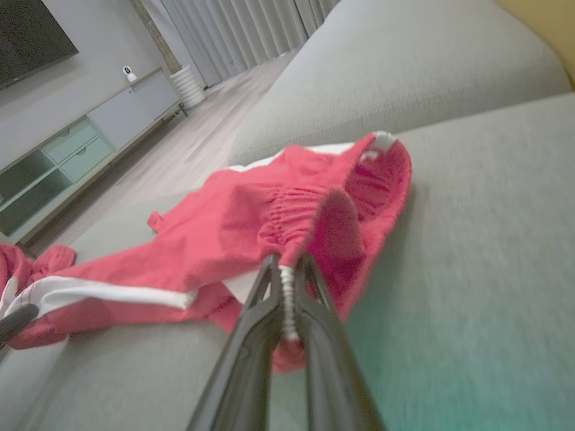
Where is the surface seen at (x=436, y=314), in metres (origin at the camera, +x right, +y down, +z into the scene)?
(0.068, 0.045, 0.131)

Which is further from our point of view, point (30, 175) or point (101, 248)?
point (30, 175)

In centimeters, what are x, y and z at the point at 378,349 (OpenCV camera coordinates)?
(4.1, 6.1, 13.0)

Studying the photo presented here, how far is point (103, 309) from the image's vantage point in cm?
22.1

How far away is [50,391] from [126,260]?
0.385ft

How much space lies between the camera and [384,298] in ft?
0.48

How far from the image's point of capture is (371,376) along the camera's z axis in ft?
0.40

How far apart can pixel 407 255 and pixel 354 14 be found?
113.5 cm

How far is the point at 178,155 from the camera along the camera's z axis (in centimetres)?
207.9

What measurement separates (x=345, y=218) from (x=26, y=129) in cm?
274.2

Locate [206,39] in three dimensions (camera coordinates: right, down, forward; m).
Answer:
(-0.946, -2.059, 3.595)

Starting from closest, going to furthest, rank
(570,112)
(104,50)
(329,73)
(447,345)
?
(447,345) < (570,112) < (329,73) < (104,50)

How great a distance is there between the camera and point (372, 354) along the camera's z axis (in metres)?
0.13

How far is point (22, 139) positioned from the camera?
2.02m

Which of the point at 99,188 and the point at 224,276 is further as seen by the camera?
the point at 99,188

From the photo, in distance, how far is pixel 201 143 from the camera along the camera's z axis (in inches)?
81.58

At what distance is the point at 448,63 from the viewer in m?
0.44

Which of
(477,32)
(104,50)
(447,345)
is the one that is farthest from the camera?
(104,50)

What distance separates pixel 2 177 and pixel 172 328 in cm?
225.1

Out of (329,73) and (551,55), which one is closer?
(551,55)

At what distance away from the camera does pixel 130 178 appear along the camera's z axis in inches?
86.57

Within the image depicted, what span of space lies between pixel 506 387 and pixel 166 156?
2.40 meters

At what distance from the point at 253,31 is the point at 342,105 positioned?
11.549 feet
